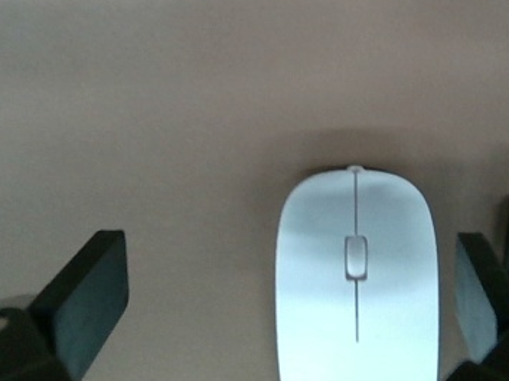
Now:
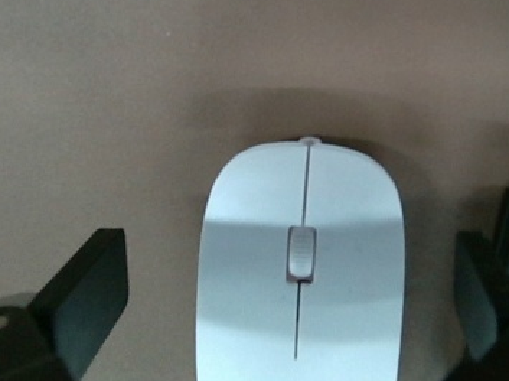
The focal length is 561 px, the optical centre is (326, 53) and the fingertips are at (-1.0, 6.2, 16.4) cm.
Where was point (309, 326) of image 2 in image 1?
[365, 314]
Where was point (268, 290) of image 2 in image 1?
[333, 287]
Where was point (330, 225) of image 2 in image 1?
[377, 234]
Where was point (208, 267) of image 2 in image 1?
[284, 273]
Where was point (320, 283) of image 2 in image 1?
[372, 280]
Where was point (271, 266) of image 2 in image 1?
[333, 268]
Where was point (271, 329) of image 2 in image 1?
[337, 318]
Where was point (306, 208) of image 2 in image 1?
[357, 221]
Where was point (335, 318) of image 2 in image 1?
[385, 306]
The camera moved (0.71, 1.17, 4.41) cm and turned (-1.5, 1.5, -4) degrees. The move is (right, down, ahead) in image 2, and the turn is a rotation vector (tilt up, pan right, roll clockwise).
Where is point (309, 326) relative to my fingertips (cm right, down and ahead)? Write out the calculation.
Same point in image 1: (365, 314)
Lens distortion: small
Corrected for the turn = (365, 314) rotated by (1.5, -1.5, 4) degrees = (332, 298)
Disparity in y = 298 - 326 = -28 px
Pixels from centre = 298 - 53 = 245 px
Depth = (focal length * move down - pixels from centre * move ahead) / disparity = (561 * 1.17 - 245 * 4.41) / (-28) = (656.37 - 1080.45) / (-28) = -424.08 / (-28) = 15.1 cm
Right of the camera = (x - centre x) * depth / focal length = (309 - 326) * 15.1 / 561 = -0.5 cm
Down from the camera = (y - centre y) * depth / focal length = (326 - 53) * 15.1 / 561 = 7.3 cm
From the fingertips = (right, down, depth) - fingertips = (-0.5, 7.3, 15.1) - (-1.0, 6.2, 16.4) = (0.5, 1.1, -1.3) cm
Between the fingers? maybe
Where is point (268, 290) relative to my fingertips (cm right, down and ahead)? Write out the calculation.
Same point in image 1: (333, 287)
Lens distortion: small
Corrected for the turn = (333, 287) rotated by (1.5, -1.5, 4) degrees = (303, 269)
Disparity in x = 303 - 268 = 35 px
Pixels from centre = 303 - 326 = -23 px
Depth = (focal length * move right - pixels from centre * move ahead) / disparity = (561 * 0.71 - (-23) * 4.41) / 35 = (398.31 - (-101.43)) / 35 = 499.74 / 35 = 14.3 cm
Right of the camera = (x - centre x) * depth / focal length = (268 - 326) * 14.3 / 561 = -1.5 cm
Down from the camera = (y - centre y) * depth / focal length = (290 - 53) * 14.3 / 561 = 6.0 cm
From the fingertips = (right, down, depth) - fingertips = (-1.5, 6.0, 14.3) - (-1.0, 6.2, 16.4) = (-0.5, -0.2, -2.1) cm
Between the fingers? yes
